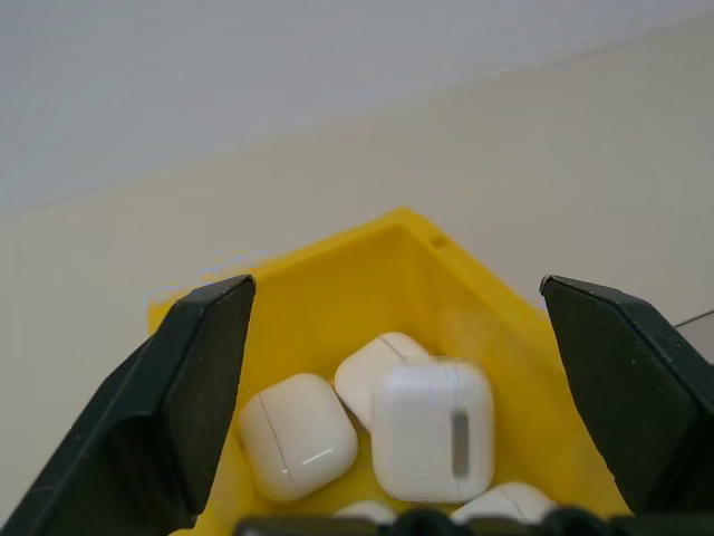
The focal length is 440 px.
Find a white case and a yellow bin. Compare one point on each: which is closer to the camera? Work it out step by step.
White case: pixel (432, 410), depth ≈ 16.4 cm
Yellow bin: pixel (393, 274), depth ≈ 20.8 cm
Comparison: 16.4 < 20.8
Answer: white case
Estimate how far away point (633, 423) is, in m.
0.07
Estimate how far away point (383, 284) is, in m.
0.21
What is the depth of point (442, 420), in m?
0.16
